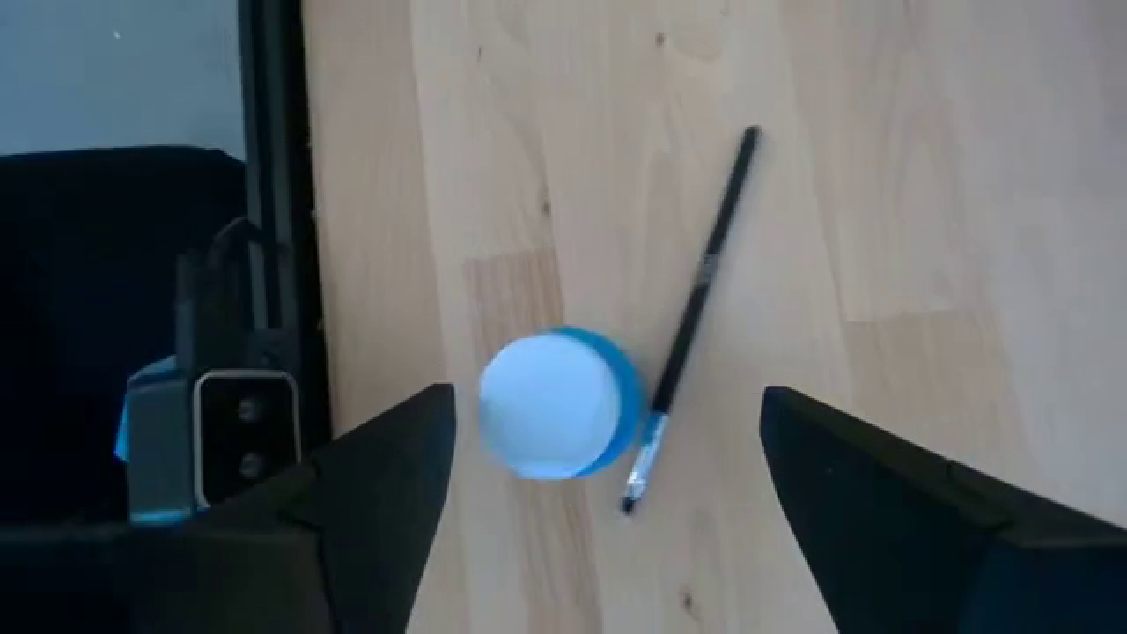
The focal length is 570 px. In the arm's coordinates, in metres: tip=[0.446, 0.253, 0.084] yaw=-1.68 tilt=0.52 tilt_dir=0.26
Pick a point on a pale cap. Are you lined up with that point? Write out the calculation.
Pale cap: at (562, 404)
Going straight down, the gripper lands at: (615, 410)
Error right in the image: about -0.009 m
Error up in the image: about 0.001 m
Image right, in the arm's axes = (cos(yaw), sin(yaw)) = (cos(-1.68), sin(-1.68)) = (-0.109, -0.994)
Image up, in the arm's axes = (-sin(yaw), cos(yaw)) = (0.994, -0.109)
Move = error right * image right + error up * image up = -0.009 * (-0.109, -0.994) + 0.001 * (0.994, -0.109) = (0.002, 0.009) m
Goal = tip + move = (0.446, 0.253) + (0.002, 0.009) = (0.448, 0.262) m
Length of the move = sqrt(0.002^2 + 0.009^2) = 0.009 m
Lined up (within 0.02 m)? 0.009 < 0.02, so yes
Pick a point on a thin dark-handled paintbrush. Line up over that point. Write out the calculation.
Thin dark-handled paintbrush: at (692, 317)
Going straight down, the gripper lands at: (615, 410)
Error right in the image: about 0.017 m
Error up in the image: about 0.028 m
Image right, in the arm's axes = (cos(yaw), sin(yaw)) = (cos(-1.68), sin(-1.68)) = (-0.109, -0.994)
Image up, in the arm's axes = (-sin(yaw), cos(yaw)) = (0.994, -0.109)
Move = error right * image right + error up * image up = 0.017 * (-0.109, -0.994) + 0.028 * (0.994, -0.109) = (0.026, -0.020) m
Goal = tip + move = (0.446, 0.253) + (0.026, -0.020) = (0.472, 0.233) m
Length of the move = sqrt(0.026^2 + (-0.020)^2) = 0.033 m
Lined up before the move (within 0.02 m)? 0.033 >= 0.02, so no
